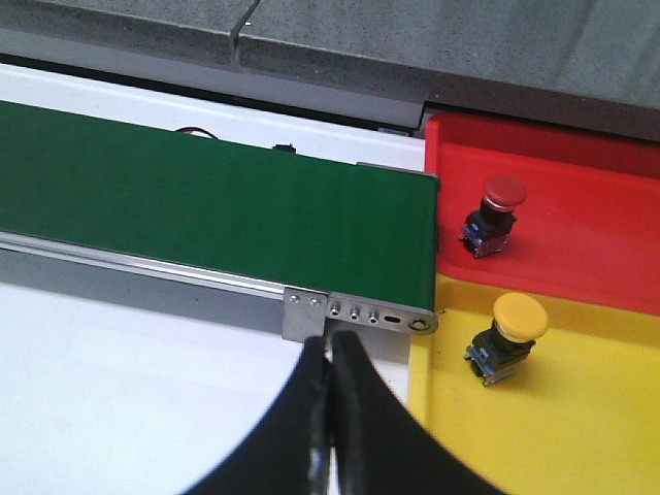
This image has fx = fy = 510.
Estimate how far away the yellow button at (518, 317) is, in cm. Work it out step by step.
Physical size ≈ 3.5 cm
Opposite edges: (495, 317), (547, 317)
Size in pixels = 547 - 495 = 52 px
Depth = focal length · physical size / size in pixels = 510 · 3.5 / 52 = 34.3 cm
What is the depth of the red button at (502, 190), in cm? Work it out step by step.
Physical size ≈ 3.5 cm
Opposite edges: (484, 188), (526, 194)
Size in pixels = √((526 - 484)² + (194 - 188)²) = 42 px
Depth = focal length · physical size / size in pixels = 510 · 3.5 / 42 = 42.5 cm
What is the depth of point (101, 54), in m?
0.620
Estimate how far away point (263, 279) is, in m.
0.372
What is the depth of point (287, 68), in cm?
57.6
